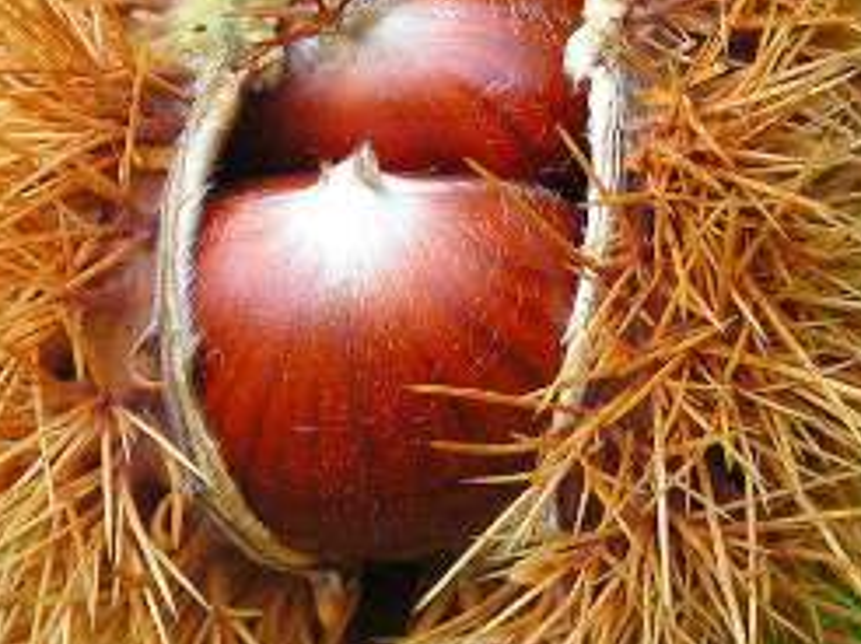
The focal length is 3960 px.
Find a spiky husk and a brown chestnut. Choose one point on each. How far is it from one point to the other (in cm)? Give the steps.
Spiky husk: at (659, 386), depth ≈ 25.6 cm
Brown chestnut: at (379, 348), depth ≈ 25.9 cm
Difference across the image ≈ 1.8 cm
Depth difference = 25.9 − 25.6 = 0.3 cm
Straight-line distance = √(difference across the image² + depth difference²) = √(1.8² + 0.3²) = 1.8 cm
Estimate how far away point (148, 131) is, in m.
0.27
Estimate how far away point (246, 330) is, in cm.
26.3
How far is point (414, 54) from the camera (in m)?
0.27
